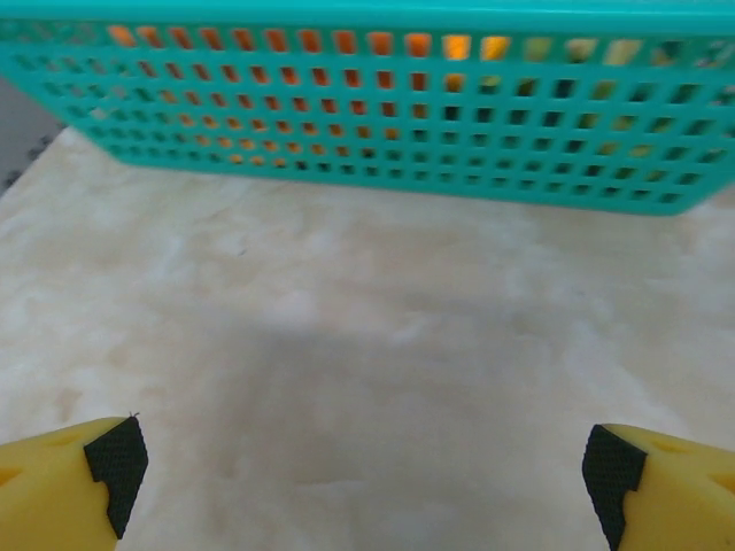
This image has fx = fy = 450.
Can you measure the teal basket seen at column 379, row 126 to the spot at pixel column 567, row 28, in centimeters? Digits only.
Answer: 7.5
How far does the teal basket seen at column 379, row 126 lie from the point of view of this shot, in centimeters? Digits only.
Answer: 16.5
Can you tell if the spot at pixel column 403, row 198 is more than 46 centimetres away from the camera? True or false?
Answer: false
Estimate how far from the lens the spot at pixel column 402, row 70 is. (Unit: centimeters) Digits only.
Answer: 13.5
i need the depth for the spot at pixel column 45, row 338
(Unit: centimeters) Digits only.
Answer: 19.0
